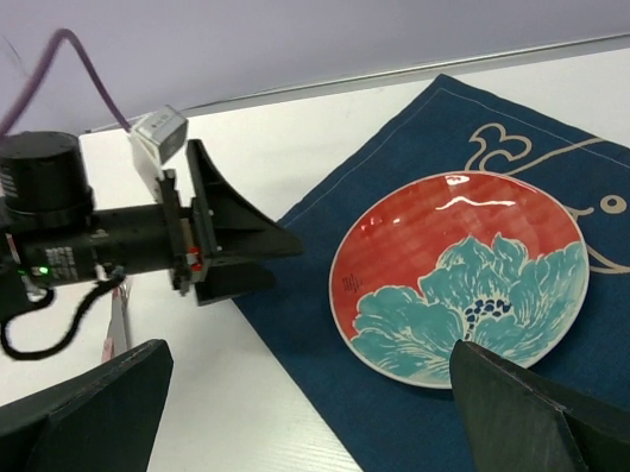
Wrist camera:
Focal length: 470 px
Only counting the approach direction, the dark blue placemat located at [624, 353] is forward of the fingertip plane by 102 mm.
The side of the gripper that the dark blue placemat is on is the right.
